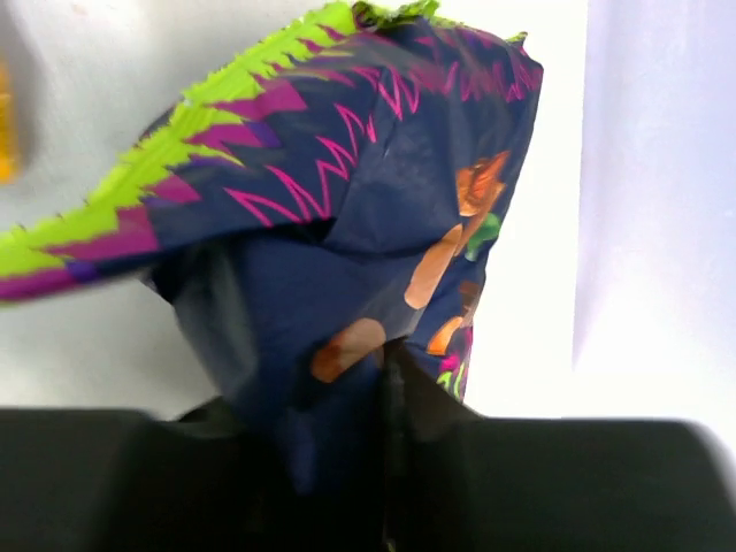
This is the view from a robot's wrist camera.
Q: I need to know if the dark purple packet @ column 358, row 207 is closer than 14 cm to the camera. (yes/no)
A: Yes.
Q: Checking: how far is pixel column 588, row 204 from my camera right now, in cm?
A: ~29.4 cm.
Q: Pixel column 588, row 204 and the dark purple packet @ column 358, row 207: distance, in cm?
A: ~25.7 cm.
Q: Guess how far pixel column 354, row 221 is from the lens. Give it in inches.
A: ~3.4 in.
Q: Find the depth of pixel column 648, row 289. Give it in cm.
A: ~29.3 cm.
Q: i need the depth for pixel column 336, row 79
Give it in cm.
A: ~8.6 cm.
